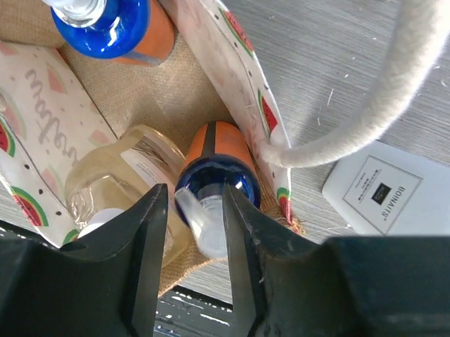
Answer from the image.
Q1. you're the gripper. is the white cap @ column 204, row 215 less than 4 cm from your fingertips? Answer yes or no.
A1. yes

